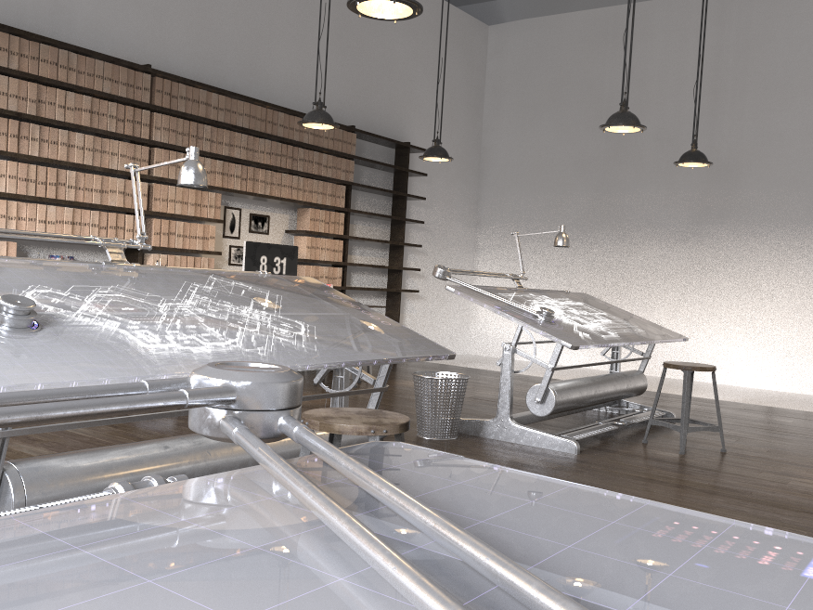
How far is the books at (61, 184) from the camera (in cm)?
587.4
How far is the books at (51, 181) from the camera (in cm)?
581.0
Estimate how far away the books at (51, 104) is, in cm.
576.6
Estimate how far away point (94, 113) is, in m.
6.011
